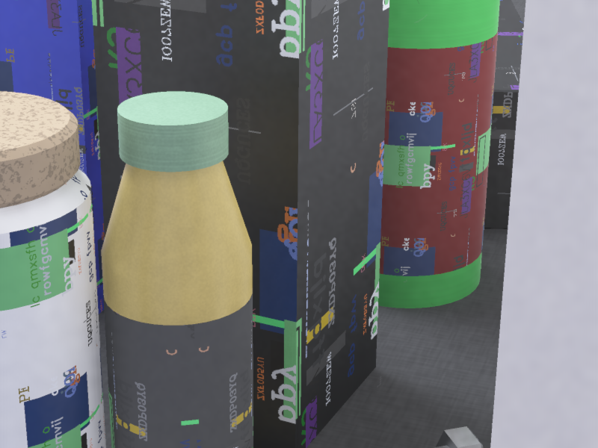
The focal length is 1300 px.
### Need to know the nearer one: the bottle @ column 177, row 281 or the surface at column 114, row 174.
That would be the bottle @ column 177, row 281.

### Ranking the surface at column 330, row 72 and the surface at column 390, row 123 by distance from the camera, which comes out farther?
It would be the surface at column 390, row 123.

### Which is closer: the surface at column 533, row 19, the surface at column 368, row 377?
That's the surface at column 533, row 19.

### the depth at the surface at column 64, row 51?
The surface at column 64, row 51 sits about 49.3cm away.

### Looking at this photo, what's the depth of the surface at column 430, row 58?
Around 50.5cm.

### How much is the distance from the surface at column 114, row 174 to the surface at column 368, row 377?
The distance is about 13.2cm.

### How far would I have to move to get from the bottle @ column 177, row 281 to the surface at column 390, row 123 in a straight line?
It comes to 18.9cm.

### What's the spatial distance between the surface at column 430, row 58 and the surface at column 330, row 72?
It comes to 10.7cm.

